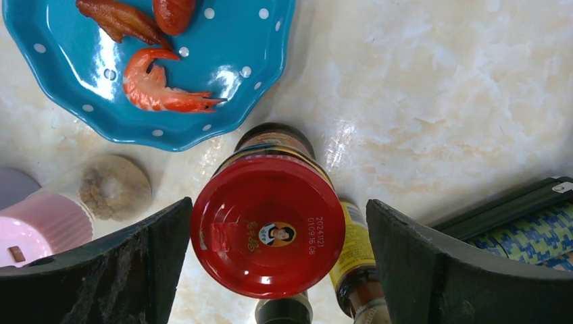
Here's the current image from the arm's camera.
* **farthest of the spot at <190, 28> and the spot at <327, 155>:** The spot at <327, 155>
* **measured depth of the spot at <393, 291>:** 11.2 cm
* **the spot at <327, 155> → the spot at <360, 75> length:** 7.1 cm
